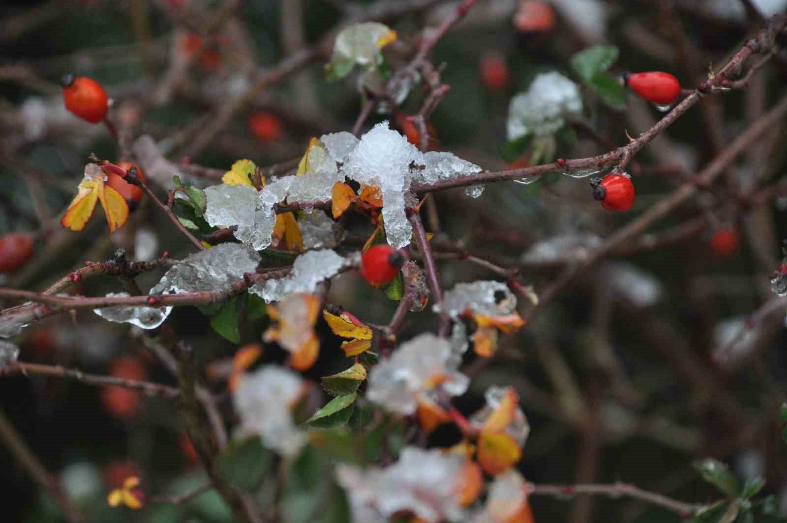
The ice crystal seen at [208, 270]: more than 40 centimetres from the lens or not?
No.
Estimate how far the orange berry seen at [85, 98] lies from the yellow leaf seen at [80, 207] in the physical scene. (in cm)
Looks like 6.3 centimetres.
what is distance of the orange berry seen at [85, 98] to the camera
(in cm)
Around 34.4 centimetres.
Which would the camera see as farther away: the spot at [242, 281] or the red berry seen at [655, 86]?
The red berry seen at [655, 86], by depth.
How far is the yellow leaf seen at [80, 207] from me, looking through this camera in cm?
It's roughly 29.4 centimetres from the lens.
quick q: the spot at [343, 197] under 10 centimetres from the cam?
No.
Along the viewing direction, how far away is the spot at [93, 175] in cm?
29.5 centimetres, roughly.
